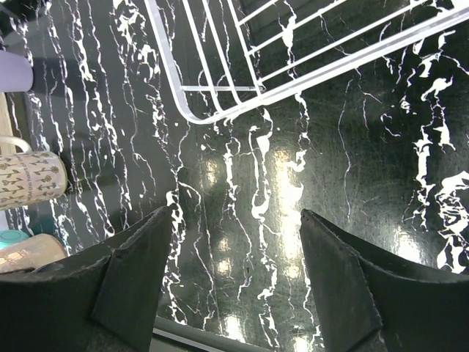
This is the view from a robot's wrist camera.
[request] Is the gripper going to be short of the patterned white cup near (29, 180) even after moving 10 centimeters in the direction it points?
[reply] yes
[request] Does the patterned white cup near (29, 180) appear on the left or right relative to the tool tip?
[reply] Should be left.
